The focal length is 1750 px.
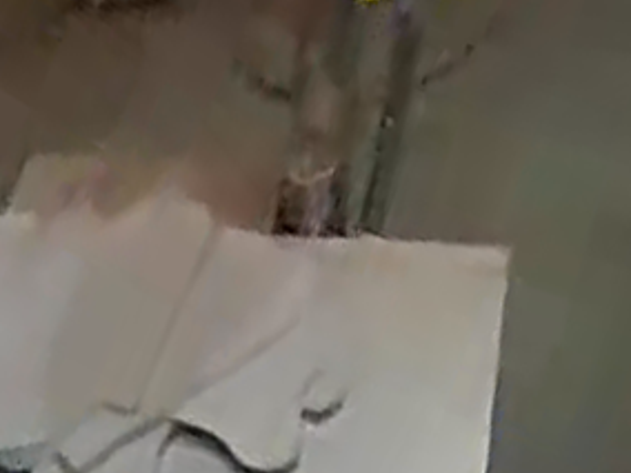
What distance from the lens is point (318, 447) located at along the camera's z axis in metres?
0.70

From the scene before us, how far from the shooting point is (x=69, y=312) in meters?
0.73

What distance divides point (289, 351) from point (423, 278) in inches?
2.79

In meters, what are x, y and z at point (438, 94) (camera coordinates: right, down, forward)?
(0.137, -0.158, 1.940)

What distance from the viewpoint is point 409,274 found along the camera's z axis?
0.75 meters

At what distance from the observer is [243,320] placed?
72.5 cm

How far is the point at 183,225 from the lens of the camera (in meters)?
0.77

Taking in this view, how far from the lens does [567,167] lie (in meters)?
2.01

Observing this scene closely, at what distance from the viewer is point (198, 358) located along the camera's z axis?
710 mm

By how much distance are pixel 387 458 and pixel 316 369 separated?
4.7cm

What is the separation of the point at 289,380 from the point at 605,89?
1.22 metres

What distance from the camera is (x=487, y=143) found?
1976mm

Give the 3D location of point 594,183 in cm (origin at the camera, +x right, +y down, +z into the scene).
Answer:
(32.3, -6.2, 201.7)

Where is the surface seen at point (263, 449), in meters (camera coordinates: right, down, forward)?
(-0.021, 0.084, 0.694)

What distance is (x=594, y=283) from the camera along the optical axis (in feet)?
7.11

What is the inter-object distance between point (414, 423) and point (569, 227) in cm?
141.3

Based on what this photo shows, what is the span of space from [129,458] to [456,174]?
1381 mm

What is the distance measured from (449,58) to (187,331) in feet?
3.95
